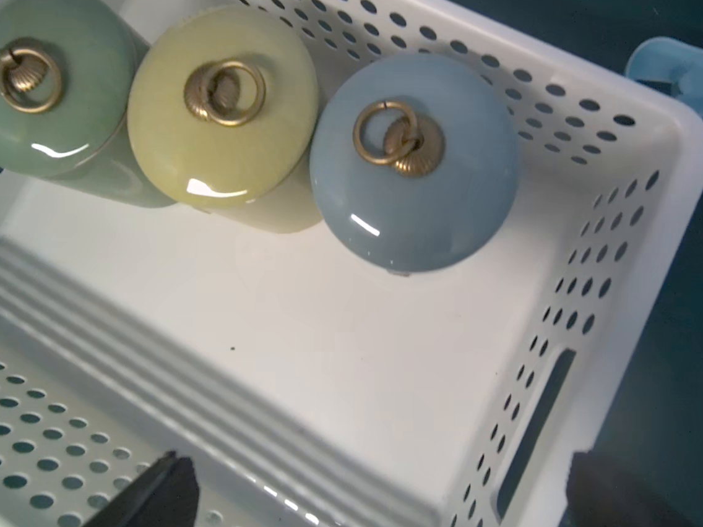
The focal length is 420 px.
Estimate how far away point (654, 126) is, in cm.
16.5
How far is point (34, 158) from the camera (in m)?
0.171
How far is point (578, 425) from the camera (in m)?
0.154
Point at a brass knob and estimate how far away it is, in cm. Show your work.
Position in the image: (25, 62)
Opposite edges: (4, 100), (51, 57)
Apparent size = sqrt((51 - 4)**2 + (100 - 57)**2) = 64 px
Physical size ~ 2.4 cm
Distance = focal length * physical size / apparent size = 420 * 2.4 / 64 = 15.8 cm
